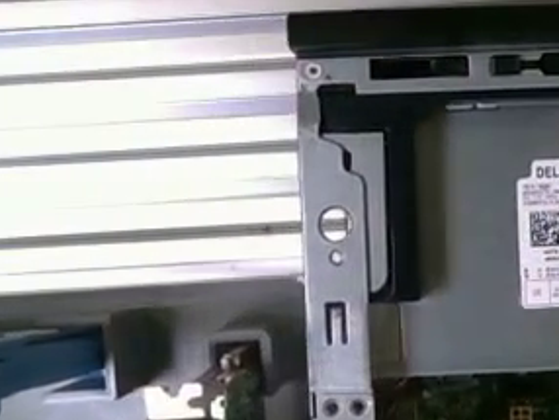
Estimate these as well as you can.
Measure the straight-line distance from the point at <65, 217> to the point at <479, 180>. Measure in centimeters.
Roughly 24.5 cm.
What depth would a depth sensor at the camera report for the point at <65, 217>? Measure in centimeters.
Roughly 40.2 cm.
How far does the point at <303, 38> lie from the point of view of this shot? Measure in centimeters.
Roughly 21.5 cm.
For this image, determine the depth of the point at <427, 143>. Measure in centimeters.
Roughly 22.0 cm.
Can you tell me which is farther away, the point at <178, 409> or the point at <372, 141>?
The point at <178, 409>.
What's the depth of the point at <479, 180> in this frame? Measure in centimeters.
Roughly 21.7 cm.
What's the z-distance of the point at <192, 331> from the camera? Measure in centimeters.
Roughly 38.5 cm.
